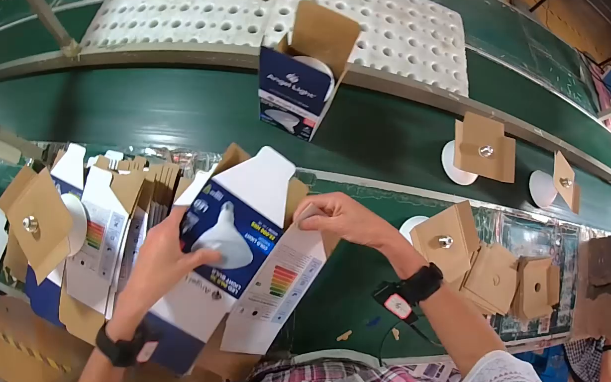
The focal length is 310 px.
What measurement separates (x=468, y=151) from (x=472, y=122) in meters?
0.073

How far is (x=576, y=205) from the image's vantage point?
2.073 feet

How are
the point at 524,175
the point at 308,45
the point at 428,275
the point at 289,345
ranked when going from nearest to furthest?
the point at 428,275
the point at 308,45
the point at 289,345
the point at 524,175

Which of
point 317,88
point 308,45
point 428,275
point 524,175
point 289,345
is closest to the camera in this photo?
point 428,275

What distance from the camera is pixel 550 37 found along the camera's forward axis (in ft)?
2.994

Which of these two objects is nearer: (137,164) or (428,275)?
(428,275)

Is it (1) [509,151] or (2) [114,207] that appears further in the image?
(1) [509,151]

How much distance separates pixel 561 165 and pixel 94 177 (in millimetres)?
1125

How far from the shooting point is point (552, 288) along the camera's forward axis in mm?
613

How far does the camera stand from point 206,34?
0.650 meters

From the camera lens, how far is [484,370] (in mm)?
258

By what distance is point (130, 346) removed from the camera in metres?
0.279

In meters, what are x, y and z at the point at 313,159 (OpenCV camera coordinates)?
(0.017, -0.069, 0.669)

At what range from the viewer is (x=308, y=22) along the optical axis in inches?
18.75

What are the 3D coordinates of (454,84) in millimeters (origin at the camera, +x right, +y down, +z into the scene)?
(389, -294, 714)

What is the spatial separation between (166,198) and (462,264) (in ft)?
2.078

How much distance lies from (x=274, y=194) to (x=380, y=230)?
0.145 meters

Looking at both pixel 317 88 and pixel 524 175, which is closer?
pixel 317 88

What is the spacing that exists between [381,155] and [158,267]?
0.534 meters

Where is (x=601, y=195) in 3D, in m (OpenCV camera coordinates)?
(1.148, -0.019, 0.775)

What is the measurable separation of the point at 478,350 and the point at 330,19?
0.551m

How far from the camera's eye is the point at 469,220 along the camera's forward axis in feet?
1.921

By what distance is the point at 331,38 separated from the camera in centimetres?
49.5
